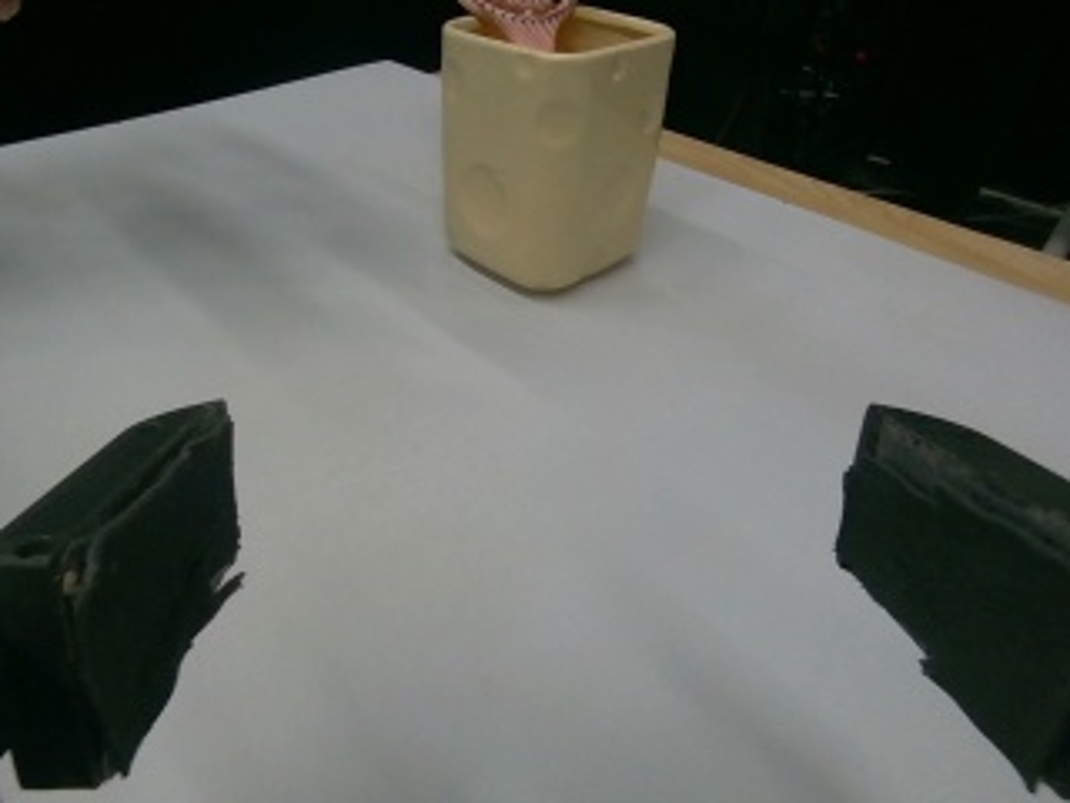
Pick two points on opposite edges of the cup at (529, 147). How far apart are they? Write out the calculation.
True span ≈ 9.7 cm
Edge pixels: (443, 147), (657, 147)
Span in pixels = 657 - 443 = 214 px
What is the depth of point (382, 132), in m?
0.518
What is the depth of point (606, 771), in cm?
17.7
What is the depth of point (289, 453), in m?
0.265
